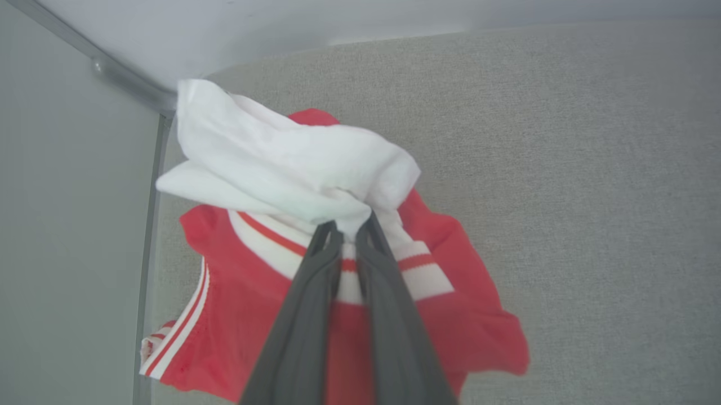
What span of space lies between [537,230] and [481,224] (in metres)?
0.05

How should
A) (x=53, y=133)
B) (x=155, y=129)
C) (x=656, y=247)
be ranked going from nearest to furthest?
(x=656, y=247)
(x=53, y=133)
(x=155, y=129)

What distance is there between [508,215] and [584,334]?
0.11 m

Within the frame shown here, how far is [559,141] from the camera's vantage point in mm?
250

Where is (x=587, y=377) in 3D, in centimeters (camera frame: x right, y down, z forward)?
(18.0, 14.6, 20.5)

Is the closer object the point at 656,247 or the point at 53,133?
the point at 656,247

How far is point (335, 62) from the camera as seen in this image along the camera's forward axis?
0.30 metres

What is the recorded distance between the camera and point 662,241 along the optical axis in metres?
0.22

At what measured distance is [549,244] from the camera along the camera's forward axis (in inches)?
8.95

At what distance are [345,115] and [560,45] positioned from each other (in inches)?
9.62

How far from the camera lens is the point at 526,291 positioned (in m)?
0.22

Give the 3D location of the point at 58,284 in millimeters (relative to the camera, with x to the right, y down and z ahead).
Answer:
(-456, 139, 389)

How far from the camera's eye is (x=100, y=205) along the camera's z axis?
1.540ft

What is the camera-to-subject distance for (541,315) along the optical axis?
0.22m

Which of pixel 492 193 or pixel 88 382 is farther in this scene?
pixel 88 382

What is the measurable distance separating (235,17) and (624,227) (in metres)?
0.58

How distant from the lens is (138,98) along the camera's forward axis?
563 mm

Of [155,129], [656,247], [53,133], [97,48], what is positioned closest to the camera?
[656,247]

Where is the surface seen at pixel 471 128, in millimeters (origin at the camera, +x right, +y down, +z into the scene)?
(107, -62, 260)

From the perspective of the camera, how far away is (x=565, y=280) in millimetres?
220

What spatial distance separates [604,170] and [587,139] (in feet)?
0.10

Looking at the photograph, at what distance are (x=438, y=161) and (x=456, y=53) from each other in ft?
0.43

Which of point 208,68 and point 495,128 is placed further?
point 208,68
